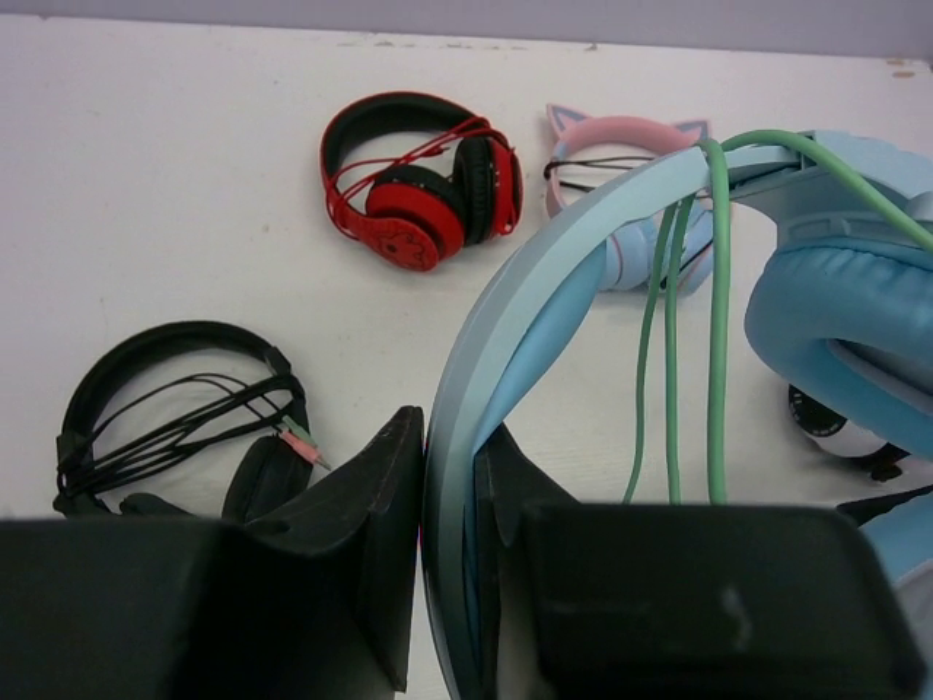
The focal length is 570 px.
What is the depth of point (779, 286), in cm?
16.6
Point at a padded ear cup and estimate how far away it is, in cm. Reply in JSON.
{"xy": [413, 193], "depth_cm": 43.3}
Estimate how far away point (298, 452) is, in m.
0.383
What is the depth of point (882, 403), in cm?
17.1
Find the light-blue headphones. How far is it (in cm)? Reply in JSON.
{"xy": [840, 306], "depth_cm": 15.2}
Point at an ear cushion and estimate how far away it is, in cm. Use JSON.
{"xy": [474, 175], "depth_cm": 45.0}
